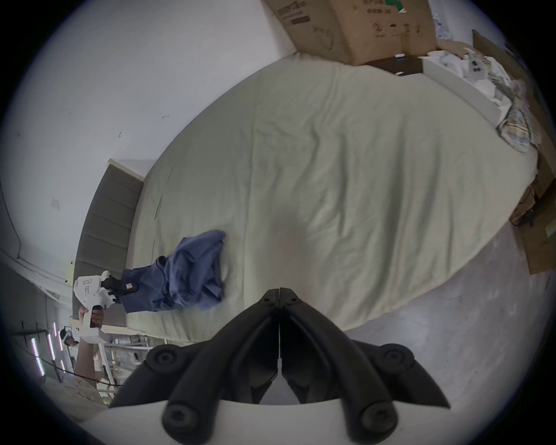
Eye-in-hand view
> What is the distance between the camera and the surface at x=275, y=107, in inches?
16.4
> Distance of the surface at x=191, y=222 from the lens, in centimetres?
40.6
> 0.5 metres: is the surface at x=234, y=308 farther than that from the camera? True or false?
False
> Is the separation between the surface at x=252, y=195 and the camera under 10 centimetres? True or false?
False
